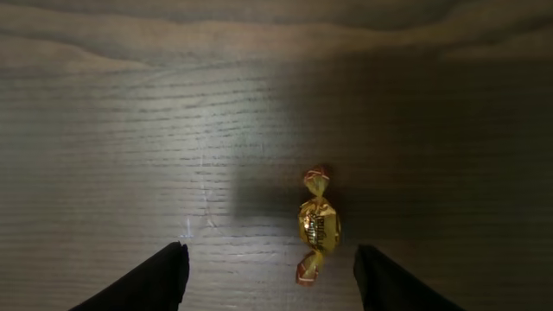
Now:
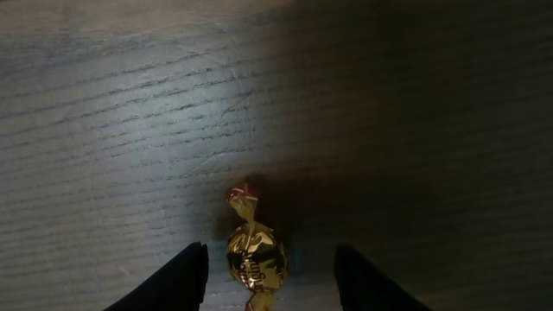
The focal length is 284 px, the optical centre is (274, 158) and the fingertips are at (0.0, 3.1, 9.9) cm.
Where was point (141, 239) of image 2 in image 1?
[229, 201]
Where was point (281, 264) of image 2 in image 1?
[337, 230]
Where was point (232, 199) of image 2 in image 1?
[307, 178]
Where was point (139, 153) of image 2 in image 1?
[243, 136]
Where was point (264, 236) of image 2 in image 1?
[329, 206]
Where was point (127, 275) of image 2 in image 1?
[212, 227]
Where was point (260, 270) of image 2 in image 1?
[323, 231]
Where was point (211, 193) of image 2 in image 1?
[289, 173]
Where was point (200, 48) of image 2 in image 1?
[300, 70]
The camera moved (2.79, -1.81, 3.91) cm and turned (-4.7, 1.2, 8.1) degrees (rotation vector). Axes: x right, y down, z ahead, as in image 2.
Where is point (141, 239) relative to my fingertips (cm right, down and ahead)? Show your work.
In image 1: (229, 201)
Lens distortion: small
Without the rotation = (229, 201) rotated by (4.7, -1.2, -8.1) degrees = (228, 184)
Disparity in x = 228 - 141 = 87 px
Pixels from centre = 228 - 274 = -46 px
Depth = (focal length · move right - pixels from centre · move ahead) / disparity = (284 · 2.79 - (-46) · 3.91) / 87 = (792.36 - (-179.86)) / 87 = 972.22 / 87 = 11.2 cm
Right of the camera = (x - centre x) · depth / focal length = (141 - 274) · 11.2 / 284 = -5.2 cm
Down from the camera = (y - centre y) · depth / focal length = (239 - 158) · 11.2 / 284 = 3.2 cm
From the fingertips = (right, down, depth) - fingertips = (-5.2, 3.2, 11.2) - (0.0, 3.1, 9.9) = (-5.2, 0.1, 1.3) cm
If I closed now, would that point be between the fingertips? no
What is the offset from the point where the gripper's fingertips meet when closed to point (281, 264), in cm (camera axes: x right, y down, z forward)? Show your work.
In image 1: (337, 230)
Lens distortion: small
Without the rotation = (337, 230) rotated by (4.7, -1.2, -8.1) degrees = (338, 197)
Disparity in y = 197 - 264 = -67 px
Pixels from centre = 197 - 158 = 39 px
Depth = (focal length · move down - pixels from centre · move ahead) / disparity = (284 · (-1.81) - 39 · 3.91) / (-67) = (-514.04 - 152.49) / (-67) = -666.53 / (-67) = 9.9 cm
Right of the camera = (x - centre x) · depth / focal length = (281 - 274) · 9.9 / 284 = 0.2 cm
Down from the camera = (y - centre y) · depth / focal length = (264 - 158) · 9.9 / 284 = 3.7 cm
From the fingertips = (right, down, depth) - fingertips = (0.2, 3.7, 9.9) - (0.0, 3.1, 9.9) = (0.2, 0.6, 0.0) cm
If I closed now, would that point be between the fingertips? yes
